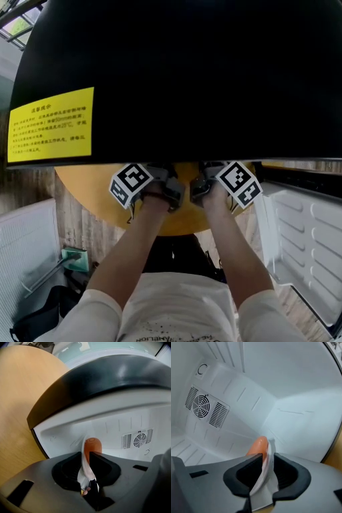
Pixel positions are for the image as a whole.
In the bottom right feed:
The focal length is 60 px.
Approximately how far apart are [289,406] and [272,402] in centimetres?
9.6

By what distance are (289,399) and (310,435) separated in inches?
4.88

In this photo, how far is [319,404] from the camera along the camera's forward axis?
0.06m

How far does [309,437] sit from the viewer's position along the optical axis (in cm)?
6.7

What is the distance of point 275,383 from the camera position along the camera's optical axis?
138mm

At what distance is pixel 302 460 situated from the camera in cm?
6.5

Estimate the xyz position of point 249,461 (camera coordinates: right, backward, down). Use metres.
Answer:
(-0.010, -0.081, 0.045)

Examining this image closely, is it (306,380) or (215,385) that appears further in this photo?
(215,385)

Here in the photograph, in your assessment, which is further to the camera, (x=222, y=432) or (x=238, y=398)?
(x=222, y=432)

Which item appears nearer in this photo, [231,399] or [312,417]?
[312,417]

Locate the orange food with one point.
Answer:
[258, 446]

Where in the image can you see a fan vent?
(201, 406)

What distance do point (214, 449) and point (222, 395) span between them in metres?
0.22

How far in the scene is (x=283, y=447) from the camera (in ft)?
0.35

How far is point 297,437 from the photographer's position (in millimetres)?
86

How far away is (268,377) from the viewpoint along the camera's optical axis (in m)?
0.13

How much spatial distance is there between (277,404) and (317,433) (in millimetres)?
172

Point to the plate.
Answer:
[261,478]

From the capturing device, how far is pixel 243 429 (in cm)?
24.3

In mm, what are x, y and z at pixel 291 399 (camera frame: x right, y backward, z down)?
(90, -136, -74)
